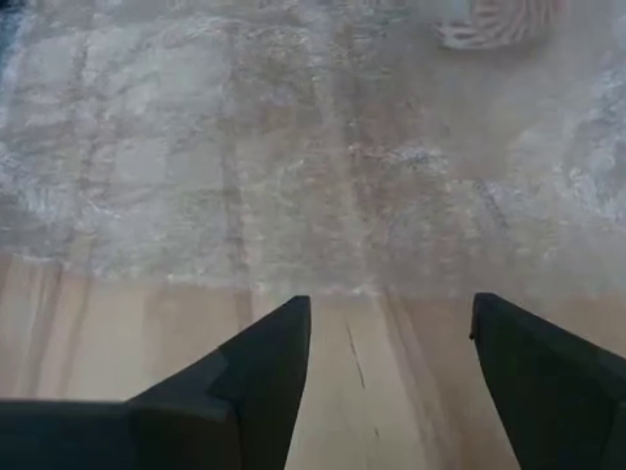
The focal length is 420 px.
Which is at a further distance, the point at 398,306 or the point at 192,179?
the point at 192,179

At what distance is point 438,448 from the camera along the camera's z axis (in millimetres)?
135

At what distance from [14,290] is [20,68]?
179 millimetres

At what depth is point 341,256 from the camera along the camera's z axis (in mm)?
179

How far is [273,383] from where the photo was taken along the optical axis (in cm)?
7.2

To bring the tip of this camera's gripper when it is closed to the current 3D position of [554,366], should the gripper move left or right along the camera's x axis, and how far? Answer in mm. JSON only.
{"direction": "right", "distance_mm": 20}

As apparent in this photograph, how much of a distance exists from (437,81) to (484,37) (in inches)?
1.82

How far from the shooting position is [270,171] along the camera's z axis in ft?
0.69

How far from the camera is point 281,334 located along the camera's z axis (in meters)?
0.08

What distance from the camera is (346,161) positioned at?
0.21m

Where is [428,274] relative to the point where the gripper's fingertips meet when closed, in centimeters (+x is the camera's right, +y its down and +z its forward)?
(2.6, -0.3, 6.0)

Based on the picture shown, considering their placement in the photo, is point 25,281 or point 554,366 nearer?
point 554,366

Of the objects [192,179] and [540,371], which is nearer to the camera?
[540,371]

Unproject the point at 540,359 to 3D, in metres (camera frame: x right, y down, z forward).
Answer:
(0.041, 0.022, 0.071)

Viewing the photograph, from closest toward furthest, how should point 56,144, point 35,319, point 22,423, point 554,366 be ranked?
point 22,423, point 554,366, point 35,319, point 56,144

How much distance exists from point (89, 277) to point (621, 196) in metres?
0.23

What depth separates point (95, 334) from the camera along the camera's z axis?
0.18 metres

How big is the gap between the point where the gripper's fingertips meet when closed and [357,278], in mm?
65

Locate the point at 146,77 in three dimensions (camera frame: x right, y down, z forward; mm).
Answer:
(-102, -97, 270)

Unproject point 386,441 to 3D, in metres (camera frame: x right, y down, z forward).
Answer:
(0.025, 0.070, 0.139)

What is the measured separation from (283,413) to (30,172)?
0.23m

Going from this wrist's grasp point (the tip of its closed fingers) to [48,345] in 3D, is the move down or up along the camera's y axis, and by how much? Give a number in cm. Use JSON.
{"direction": "down", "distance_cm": 2.6}

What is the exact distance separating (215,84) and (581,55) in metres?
0.21

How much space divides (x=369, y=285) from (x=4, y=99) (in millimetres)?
265

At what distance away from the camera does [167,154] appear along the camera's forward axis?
23.0 cm

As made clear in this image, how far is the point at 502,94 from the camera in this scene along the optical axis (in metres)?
0.21

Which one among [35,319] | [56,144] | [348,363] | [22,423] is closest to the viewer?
[22,423]
